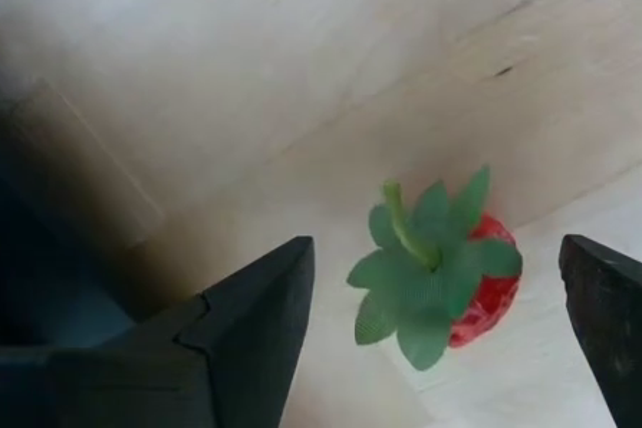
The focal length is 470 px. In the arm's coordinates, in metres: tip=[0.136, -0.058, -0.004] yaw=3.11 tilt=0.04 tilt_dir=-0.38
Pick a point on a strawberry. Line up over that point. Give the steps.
Strawberry: at (443, 285)
Spot straight below the gripper: (424, 255)
Error right in the image: about 0.003 m
Error up in the image: about -0.001 m
Image right, in the arm's axes = (cos(yaw), sin(yaw)) = (cos(3.11), sin(3.11)) = (-1.000, 0.032)
Image up, in the arm's axes = (-sin(yaw), cos(yaw)) = (-0.032, -1.000)
Move = error right * image right + error up * image up = 0.003 * (-1.000, 0.032) + (-0.001) * (-0.032, -1.000) = (-0.003, 0.001) m
New position = tip + move = (0.136, -0.058) + (-0.003, 0.001) = (0.133, -0.057) m
Distance to move = sqrt((-0.003)^2 + 0.001^2) = 0.003 m
Lined up before moving (within 0.02 m)? 0.003 < 0.02, so yes
